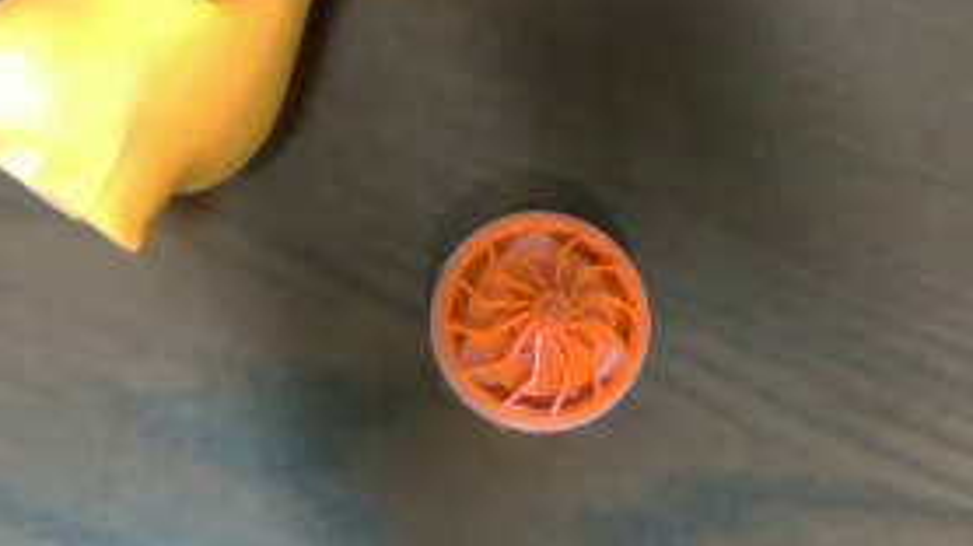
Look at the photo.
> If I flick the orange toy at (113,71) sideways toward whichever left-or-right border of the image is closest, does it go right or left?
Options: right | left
left
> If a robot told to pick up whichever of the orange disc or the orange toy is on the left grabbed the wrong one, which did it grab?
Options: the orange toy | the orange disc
the orange disc
